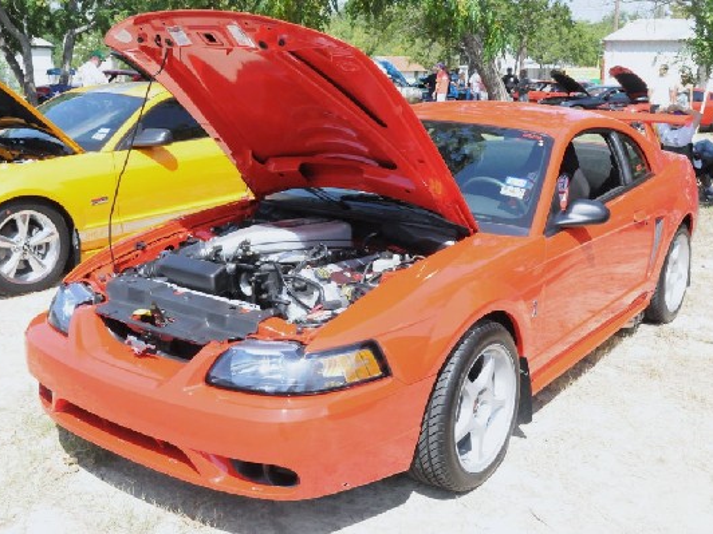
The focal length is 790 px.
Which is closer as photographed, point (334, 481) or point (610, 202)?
point (334, 481)

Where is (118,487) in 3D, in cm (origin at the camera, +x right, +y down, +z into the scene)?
(-98, 91, 323)

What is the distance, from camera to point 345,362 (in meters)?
2.71

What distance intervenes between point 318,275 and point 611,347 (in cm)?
244

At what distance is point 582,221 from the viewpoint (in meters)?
3.65

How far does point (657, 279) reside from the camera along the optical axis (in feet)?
16.5

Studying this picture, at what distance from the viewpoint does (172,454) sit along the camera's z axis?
2835 mm

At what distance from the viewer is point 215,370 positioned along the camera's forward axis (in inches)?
108

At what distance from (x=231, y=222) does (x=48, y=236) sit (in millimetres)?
2325

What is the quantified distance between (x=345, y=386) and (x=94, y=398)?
0.97m

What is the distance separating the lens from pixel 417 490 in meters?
3.27

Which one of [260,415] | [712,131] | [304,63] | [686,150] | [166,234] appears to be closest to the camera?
[260,415]

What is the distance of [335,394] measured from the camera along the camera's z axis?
8.72 ft

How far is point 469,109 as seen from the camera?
452 cm

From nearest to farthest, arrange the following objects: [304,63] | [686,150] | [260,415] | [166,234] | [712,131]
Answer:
1. [260,415]
2. [304,63]
3. [166,234]
4. [686,150]
5. [712,131]

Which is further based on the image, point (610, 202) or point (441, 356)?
point (610, 202)

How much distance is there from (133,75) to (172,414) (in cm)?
822

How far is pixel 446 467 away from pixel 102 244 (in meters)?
4.11

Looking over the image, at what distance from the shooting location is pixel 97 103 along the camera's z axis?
6.74 meters

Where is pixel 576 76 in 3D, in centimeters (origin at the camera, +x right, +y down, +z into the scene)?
(1195, -1031, 4260)

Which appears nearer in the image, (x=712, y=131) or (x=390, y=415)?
(x=390, y=415)

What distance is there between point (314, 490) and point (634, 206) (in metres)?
2.73

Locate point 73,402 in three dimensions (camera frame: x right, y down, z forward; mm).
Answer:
(-1093, 522, 3041)
